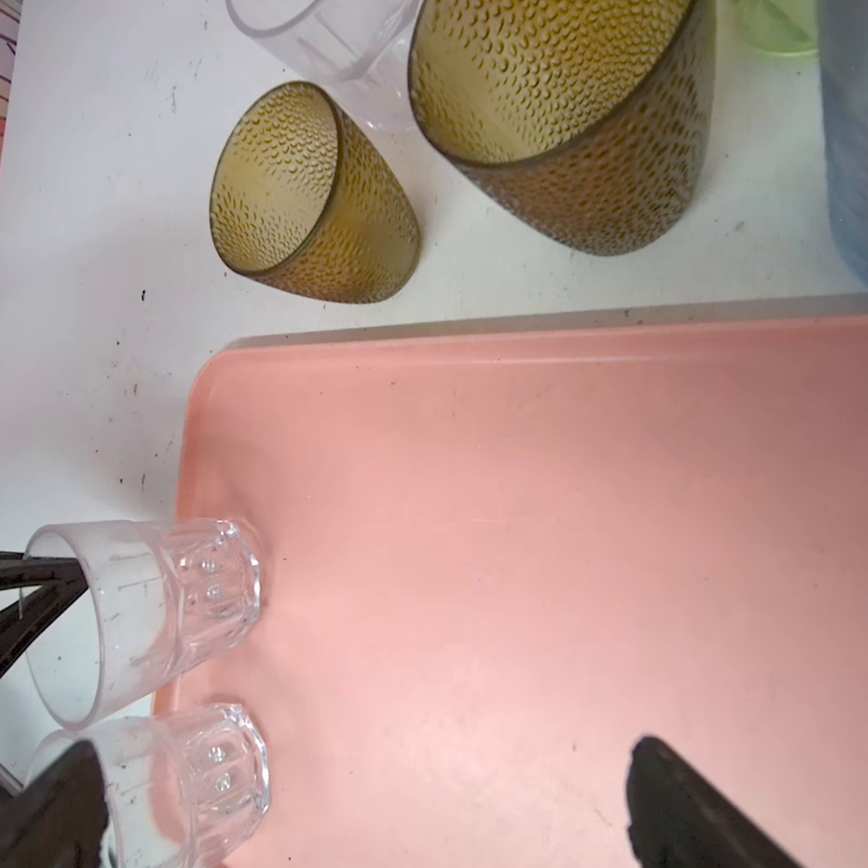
**Question:** For pointing straight at the dimpled olive-brown tumbler at (x=563, y=39), is the needed shift up or down in the camera frame? Return JSON.
**Answer:** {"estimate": "up"}

**Question:** How much approach distance remains between the fingertips and the tray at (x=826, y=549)? In m, please. A rough figure will do. Return JSON.
**Answer:** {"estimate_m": 0.08}

**Question:** How far sideways must you move the gripper to be aligned with the dimpled olive-brown tumbler at (x=563, y=39)? In m, please. A rough figure will do. Return JSON. Count right as positive.
**Answer:** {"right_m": 0.07}

**Question:** I need to center on the tray. Shift left or right? Return JSON.
**Answer:** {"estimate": "right"}

**Question:** Forward distance along the tool axis, fingertips to the dimpled olive-brown tumbler at (x=563, y=39)? In m, please. A rough figure will do. Return JSON.
**Answer:** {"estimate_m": 0.17}

